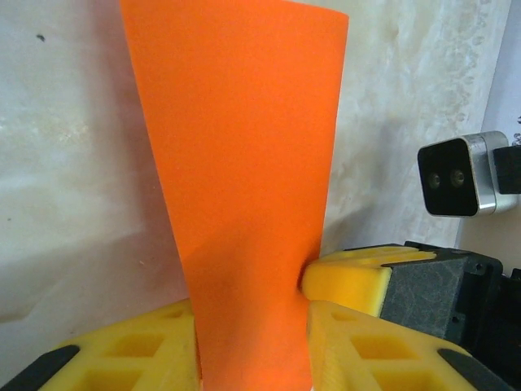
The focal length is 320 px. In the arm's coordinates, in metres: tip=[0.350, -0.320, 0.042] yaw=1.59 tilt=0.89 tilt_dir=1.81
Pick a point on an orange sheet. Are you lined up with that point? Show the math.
Orange sheet: at (238, 76)
Spot straight below the gripper: (205, 287)
Error right in the image ~ 0.014 m
Error up in the image ~ 0.068 m
Image right, in the arm's axes = (cos(yaw), sin(yaw)) = (cos(1.59), sin(1.59)) = (-0.019, 1.000)
Image up, in the arm's axes = (-sin(yaw), cos(yaw)) = (-1.000, -0.019)
Move = error right * image right + error up * image up = 0.014 * (-0.019, 1.000) + 0.068 * (-1.000, -0.019) = (-0.068, 0.013) m
Target = tip + move = (0.350, -0.320) + (-0.068, 0.013) = (0.282, -0.307) m
Length of the move = sqrt((-0.068)**2 + 0.013**2) = 0.069 m
Lined up (within 0.02 m)? 0.069 >= 0.02, so no
